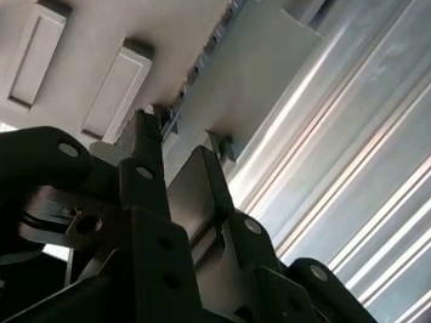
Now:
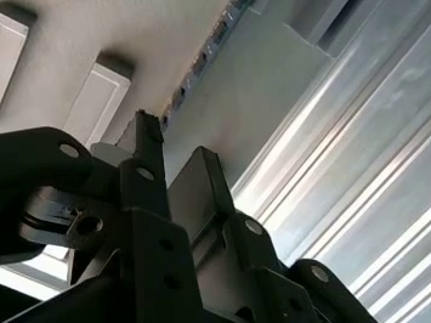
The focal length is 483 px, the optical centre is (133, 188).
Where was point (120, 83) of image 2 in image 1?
[143, 63]
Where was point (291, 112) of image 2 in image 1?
[290, 86]
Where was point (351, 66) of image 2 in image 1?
[340, 44]
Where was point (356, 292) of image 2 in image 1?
[353, 248]
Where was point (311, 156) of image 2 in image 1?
[308, 124]
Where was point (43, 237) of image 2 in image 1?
on the gripper
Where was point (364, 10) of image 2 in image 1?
out of view
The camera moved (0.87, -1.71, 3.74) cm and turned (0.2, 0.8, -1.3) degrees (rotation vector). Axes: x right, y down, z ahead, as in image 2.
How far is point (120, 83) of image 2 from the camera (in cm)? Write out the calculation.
Match in image 1: (143, 63)
Lens distortion: small
Corrected for the turn = (143, 63) rotated by (-0.2, -0.8, 1.3) degrees = (139, 65)
Parallax in x = 139 - 120 = 19 px
Pixels from centre = 139 - 133 = 6 px
Depth = (focal length × move right - pixels from centre × move ahead) / parallax = (483 × 0.87 - 6 × 3.74) / 19 = (420.21 - 22.44) / 19 = 397.77 / 19 = 20.9 cm
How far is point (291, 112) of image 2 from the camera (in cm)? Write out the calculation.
Match in image 1: (290, 86)
Lens distortion: small
Corrected for the turn = (290, 86) rotated by (-0.2, -0.8, 1.3) degrees = (285, 92)
Parallax in y = 92 - 112 = -20 px
Pixels from centre = 92 - 188 = -96 px
Depth = (focal length × move down - pixels from centre × move ahead) / parallax = (483 × (-1.71) - (-96) × 3.74) / (-20) = (-825.93 - (-359.04)) / (-20) = -466.89 / (-20) = 23.3 cm
